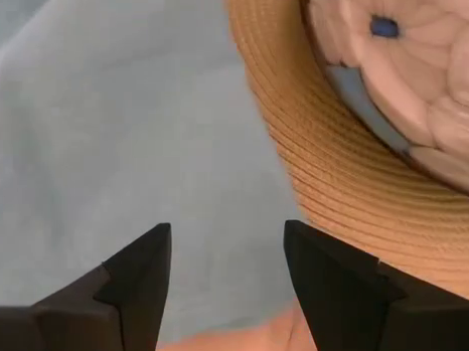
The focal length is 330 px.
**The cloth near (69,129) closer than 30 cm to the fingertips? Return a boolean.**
True

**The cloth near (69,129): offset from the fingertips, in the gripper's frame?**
8.0 cm to the left, then 2.1 cm up, then 7.8 cm forward

